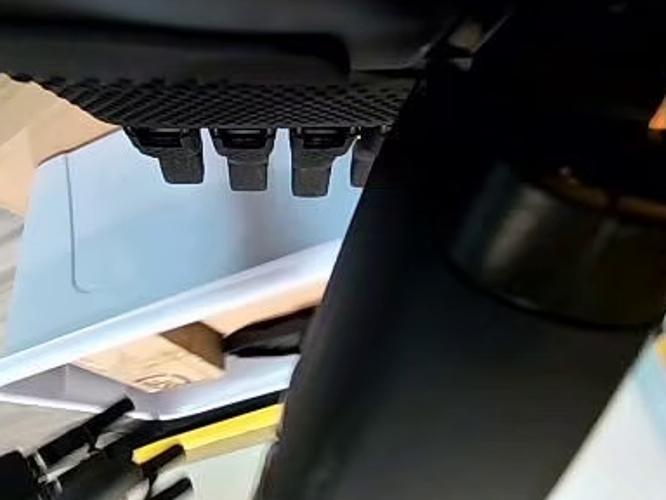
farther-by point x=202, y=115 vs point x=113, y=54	2.5 centimetres
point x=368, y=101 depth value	7.4 centimetres
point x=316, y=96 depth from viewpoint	7.2 centimetres
